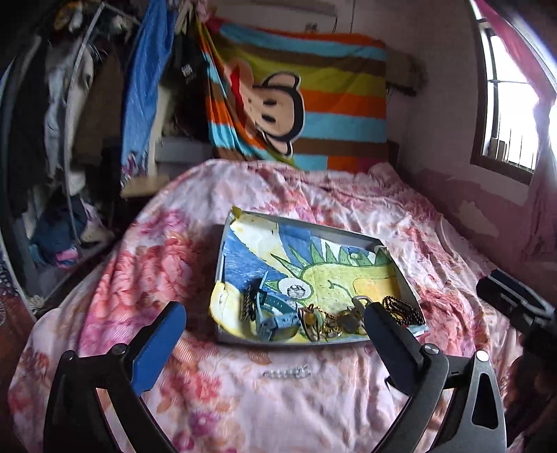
| pixel 415,171 distance to camera | 57.5in |
| depth to pixel 392,80 | 50.1in |
| pixel 302,187 depth estimate | 41.5in |
| direct distance pixel 392,80–pixel 439,220 | 53.3in |
| pixel 437,199 z distance from camera | 47.2in |
| depth to pixel 226,278 | 11.5in |
| farther from camera (pixel 439,220 vs pixel 426,123) | pixel 426,123 |
